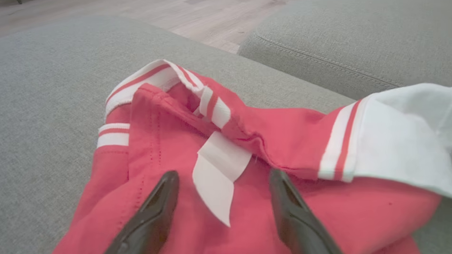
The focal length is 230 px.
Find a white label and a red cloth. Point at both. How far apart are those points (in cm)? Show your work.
White label: pixel (220, 172), depth ≈ 12.3 cm
Red cloth: pixel (296, 140), depth ≈ 14.2 cm
Difference in the image plane ≈ 5.0 cm
Depth difference = 14.2 − 12.3 = 1.9 cm
Distance = √(difference in the image plane² + depth difference²) = √(5.0² + 1.9²) = 5.3 cm
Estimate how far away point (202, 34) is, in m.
1.209
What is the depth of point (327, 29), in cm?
40.4
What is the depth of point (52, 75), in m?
0.224
